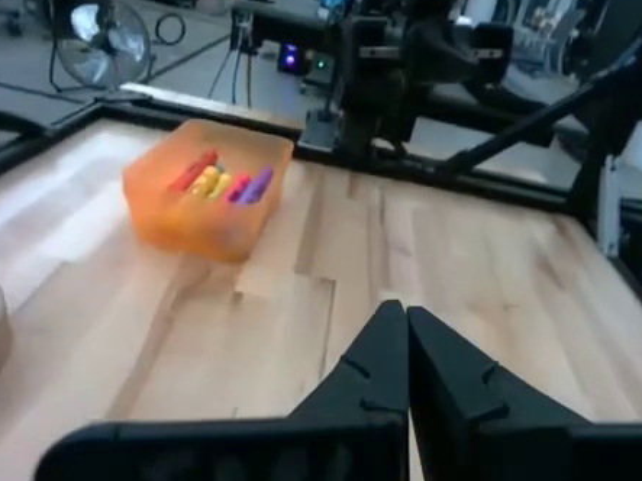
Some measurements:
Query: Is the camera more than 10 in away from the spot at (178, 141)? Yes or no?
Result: Yes
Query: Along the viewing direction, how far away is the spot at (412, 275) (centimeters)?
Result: In this image, the depth of the spot at (412, 275) is roughly 48.7 cm.
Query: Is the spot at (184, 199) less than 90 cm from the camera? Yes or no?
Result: Yes
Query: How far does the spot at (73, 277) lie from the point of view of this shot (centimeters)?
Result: The estimated depth of the spot at (73, 277) from the camera is 40.3 cm.
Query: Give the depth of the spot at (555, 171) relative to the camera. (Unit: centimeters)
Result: The spot at (555, 171) sits 80.1 cm from the camera.
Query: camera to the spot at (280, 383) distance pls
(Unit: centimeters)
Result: From where the picture was taken, the spot at (280, 383) is about 34.5 cm away.
